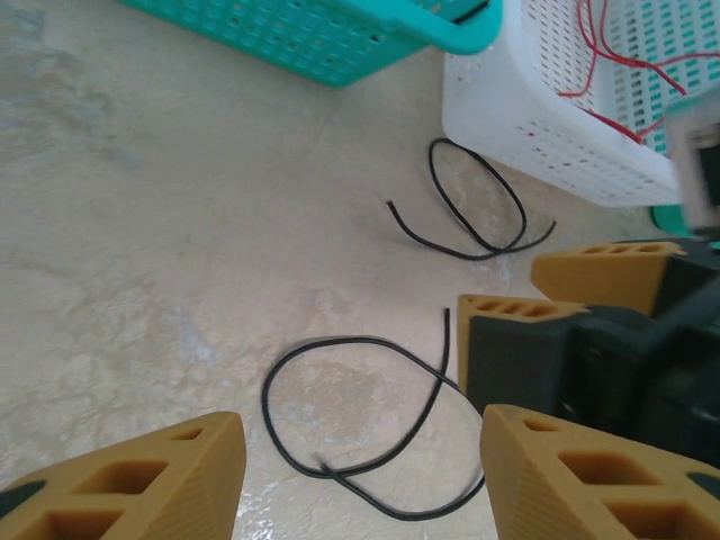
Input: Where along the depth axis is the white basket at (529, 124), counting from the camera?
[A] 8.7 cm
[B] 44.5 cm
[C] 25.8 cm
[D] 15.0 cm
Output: [C]
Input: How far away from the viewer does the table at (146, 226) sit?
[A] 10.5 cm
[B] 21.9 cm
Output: [B]
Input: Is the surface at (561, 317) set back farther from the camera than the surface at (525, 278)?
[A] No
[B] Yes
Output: [A]
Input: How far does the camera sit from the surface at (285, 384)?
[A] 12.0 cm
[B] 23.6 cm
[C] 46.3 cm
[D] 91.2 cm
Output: [B]
